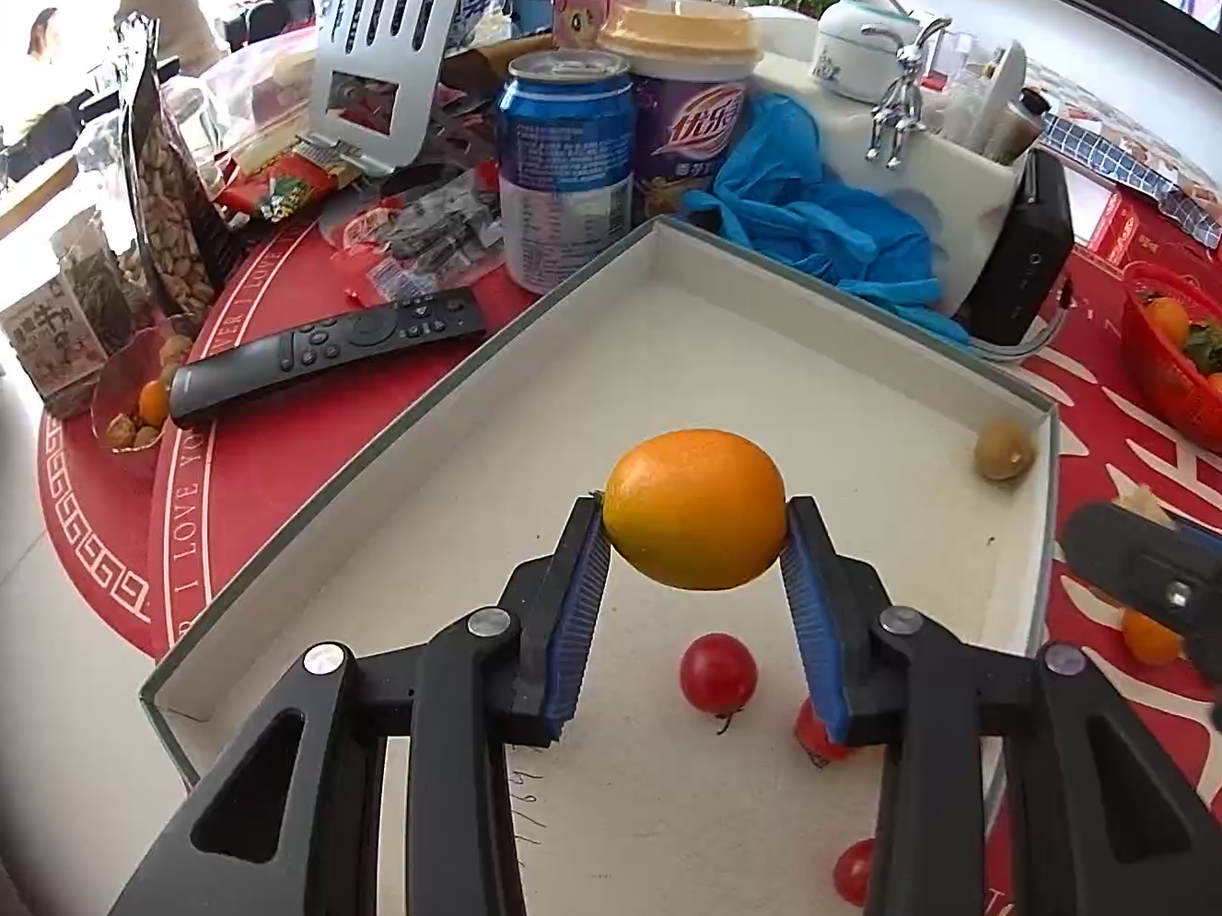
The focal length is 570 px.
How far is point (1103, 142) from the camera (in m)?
1.09
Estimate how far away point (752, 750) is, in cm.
13.6
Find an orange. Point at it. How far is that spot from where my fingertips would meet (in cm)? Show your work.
Where the fingertips would meet: pixel (691, 521), depth ≈ 13.1 cm
Orange: pixel (693, 502), depth ≈ 10.1 cm
Forward = object depth - fingertip depth = 10.1 - 13.1 = -3.0 cm
Right of the fingertips ≈ 0.0 cm
Down from the fingertips ≈ -1.2 cm
Total distance = √(forward² + right² + down²) = √((-3.0)² + 0.0² + (-1.2)²) = 3.2 cm
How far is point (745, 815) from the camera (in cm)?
12.1
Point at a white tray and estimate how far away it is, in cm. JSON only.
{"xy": [668, 826], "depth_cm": 11.7}
